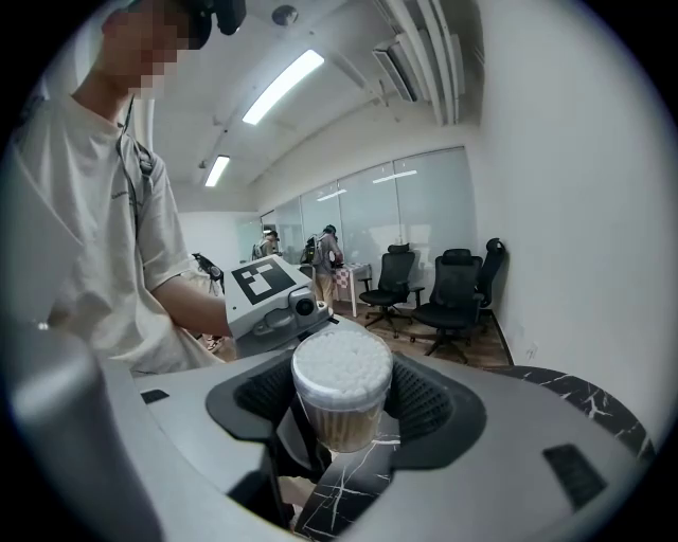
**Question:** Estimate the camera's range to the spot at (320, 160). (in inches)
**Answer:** 123.9 in

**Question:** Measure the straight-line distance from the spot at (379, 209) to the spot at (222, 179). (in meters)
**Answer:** 4.745 m

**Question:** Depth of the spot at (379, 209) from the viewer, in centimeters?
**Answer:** 268.5 cm

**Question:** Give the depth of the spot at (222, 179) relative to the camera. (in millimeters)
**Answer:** 3811 mm

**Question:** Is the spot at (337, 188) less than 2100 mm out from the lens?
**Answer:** no

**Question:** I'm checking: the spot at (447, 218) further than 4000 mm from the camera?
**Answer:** no

